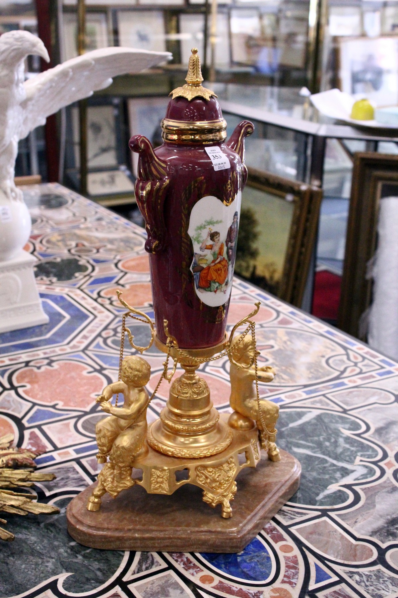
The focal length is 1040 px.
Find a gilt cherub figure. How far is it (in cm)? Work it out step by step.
Position in the image: (121, 429)
Edges: (98, 509), (137, 356)
Size in pixels = sqrt((137 - 98)^2 + (509 - 356)^2) = 158 px
Actual size ≈ 18.2 cm
Depth = focal length * actual size / size in pixels = 1040 * 18.2 / 158 = 119.8 cm
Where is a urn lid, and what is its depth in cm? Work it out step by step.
Position in the image: (194, 111)
Edges: (193, 48), (194, 142)
Size in pixels = sqrt((194 - 193)^2 + (142 - 48)^2) = 94 px
Actual size ≈ 10.3 cm
Depth = focal length * actual size / size in pixels = 1040 * 10.3 / 94 = 114.0 cm
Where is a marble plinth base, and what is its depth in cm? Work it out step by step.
Position in the image: (186, 513)
Edges: (70, 533), (297, 488)
Size in pixels = sqrt((297 - 70)^2 + (533 - 488)^2) = 231 px
Actual size ≈ 26.7 cm
Depth = focal length * actual size / size in pixels = 1040 * 26.7 / 231 = 120.2 cm
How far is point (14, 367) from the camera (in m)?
1.611
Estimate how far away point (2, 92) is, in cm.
161.0
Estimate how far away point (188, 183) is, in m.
1.122
